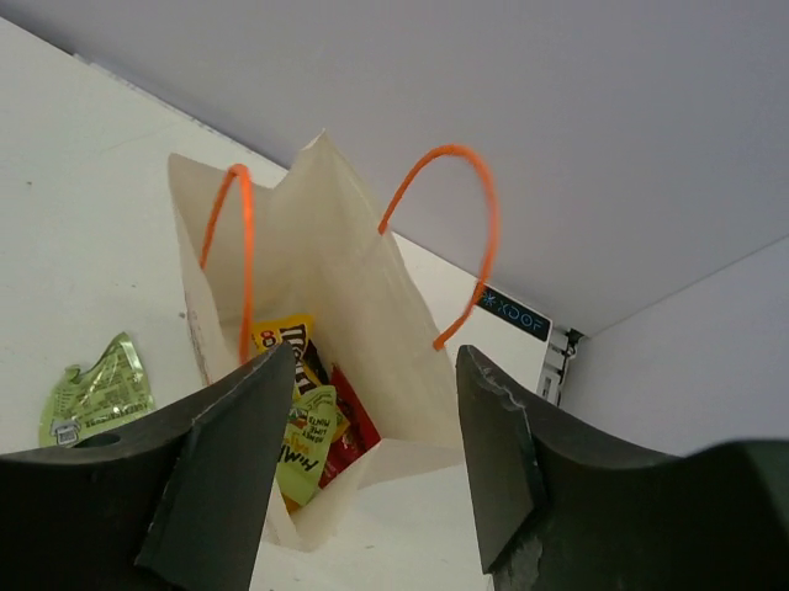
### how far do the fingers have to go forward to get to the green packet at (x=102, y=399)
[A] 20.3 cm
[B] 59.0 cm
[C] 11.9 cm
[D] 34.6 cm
[C]

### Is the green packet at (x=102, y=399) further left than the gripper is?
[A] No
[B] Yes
[B]

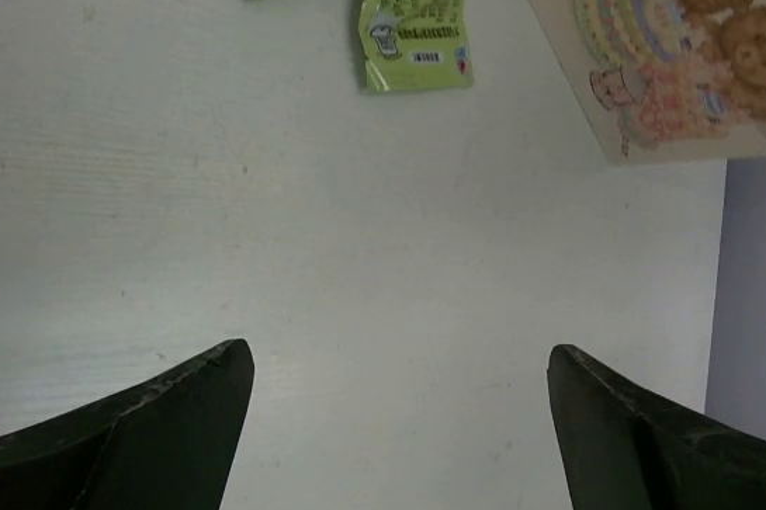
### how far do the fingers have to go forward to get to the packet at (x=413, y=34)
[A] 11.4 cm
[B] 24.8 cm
[B]

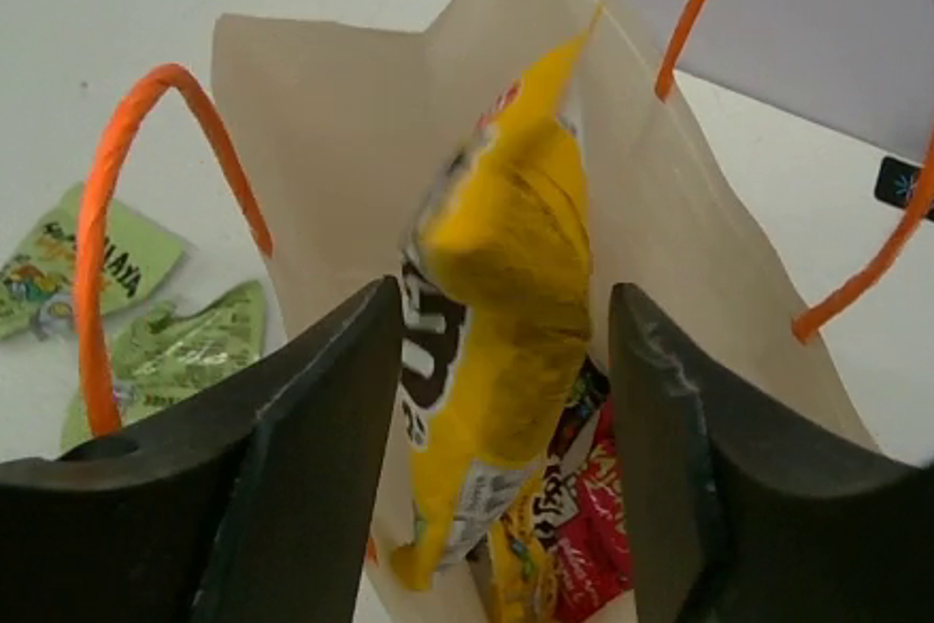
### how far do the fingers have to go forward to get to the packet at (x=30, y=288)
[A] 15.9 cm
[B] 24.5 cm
[A]

